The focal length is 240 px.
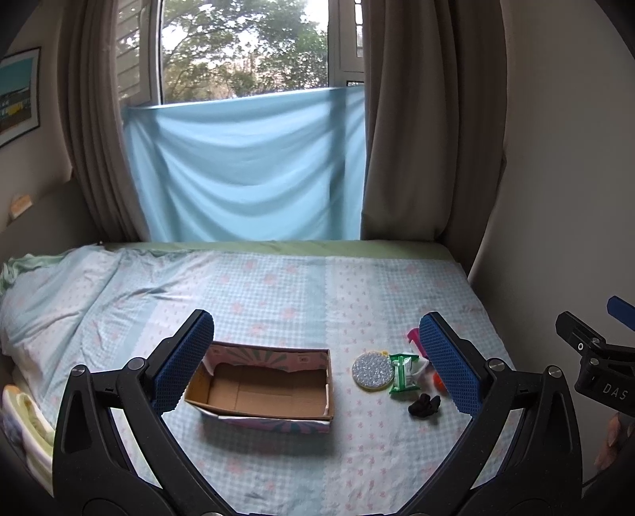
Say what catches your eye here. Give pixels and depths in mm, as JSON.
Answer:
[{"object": "silver glitter disc", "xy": [372, 371], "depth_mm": 541}, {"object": "green wipes packet", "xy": [404, 373], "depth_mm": 494}, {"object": "black scrunchie", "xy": [425, 405], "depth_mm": 430}, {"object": "open cardboard box", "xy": [262, 387], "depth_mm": 519}]

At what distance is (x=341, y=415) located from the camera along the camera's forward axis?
1.514 ft

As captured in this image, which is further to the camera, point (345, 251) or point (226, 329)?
point (345, 251)

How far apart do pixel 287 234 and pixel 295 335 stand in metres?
0.712

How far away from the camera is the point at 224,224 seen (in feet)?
4.125

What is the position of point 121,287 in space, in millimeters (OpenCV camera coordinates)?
(-841, 192, 781)

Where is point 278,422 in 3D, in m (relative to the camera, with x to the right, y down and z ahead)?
(-0.079, 0.362, 0.389)

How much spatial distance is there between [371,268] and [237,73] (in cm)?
102.4

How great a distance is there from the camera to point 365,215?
1.022 m

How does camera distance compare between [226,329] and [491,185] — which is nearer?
[226,329]

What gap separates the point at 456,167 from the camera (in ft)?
2.738

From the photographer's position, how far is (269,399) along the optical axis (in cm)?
49.3

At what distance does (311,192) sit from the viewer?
1.162 meters

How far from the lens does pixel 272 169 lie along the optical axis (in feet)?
3.593

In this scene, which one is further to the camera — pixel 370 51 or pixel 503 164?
pixel 503 164

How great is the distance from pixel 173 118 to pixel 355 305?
117.2 centimetres

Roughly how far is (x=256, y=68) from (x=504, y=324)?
4.929 feet

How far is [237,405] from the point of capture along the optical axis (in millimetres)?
471
